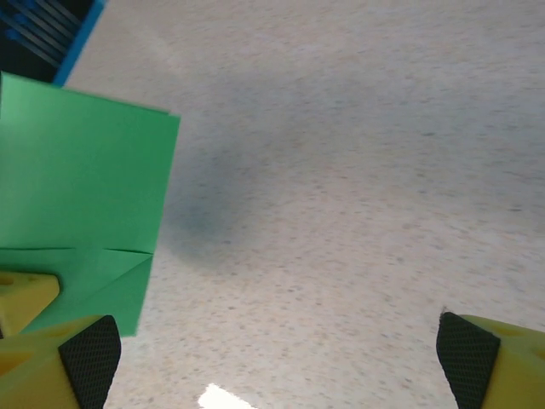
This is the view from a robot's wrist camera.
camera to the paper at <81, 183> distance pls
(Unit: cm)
21 centimetres
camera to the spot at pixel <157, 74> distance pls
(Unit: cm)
55 centimetres
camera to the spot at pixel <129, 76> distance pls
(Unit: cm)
59 centimetres
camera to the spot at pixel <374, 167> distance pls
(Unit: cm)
34 centimetres
